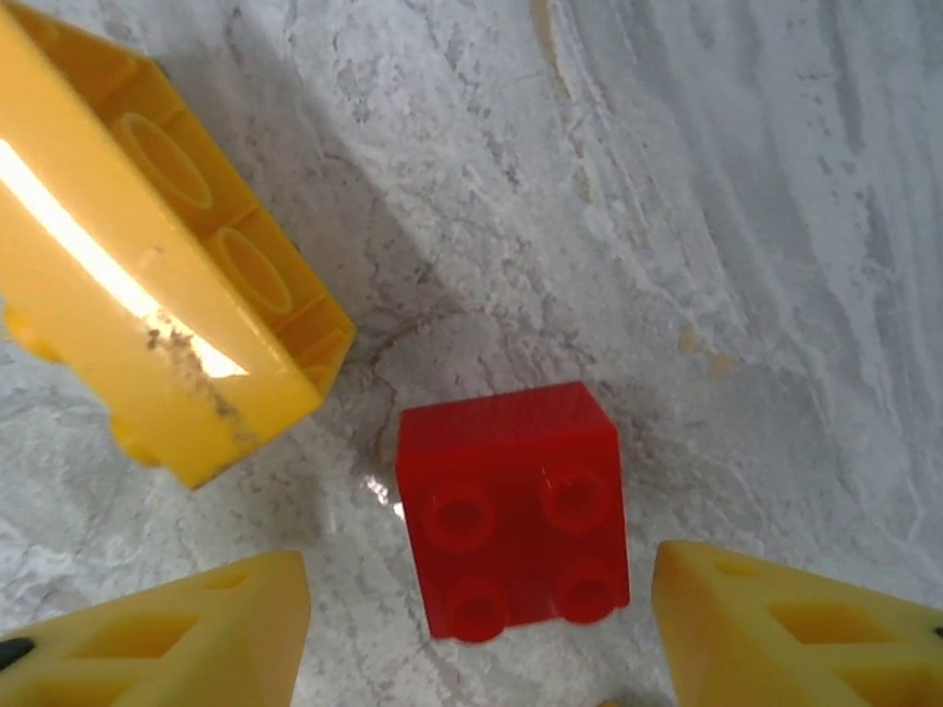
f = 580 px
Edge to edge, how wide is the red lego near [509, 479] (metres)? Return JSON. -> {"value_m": 0.030}
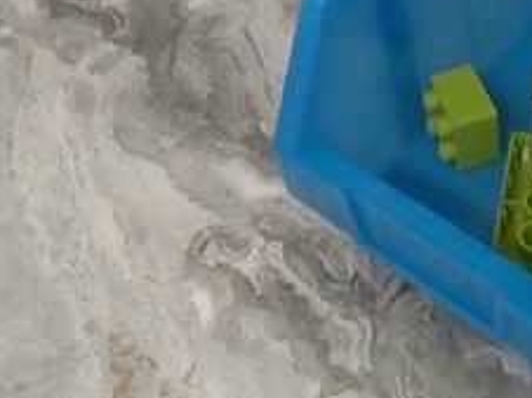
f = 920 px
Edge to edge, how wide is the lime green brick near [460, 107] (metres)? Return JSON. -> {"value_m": 0.030}
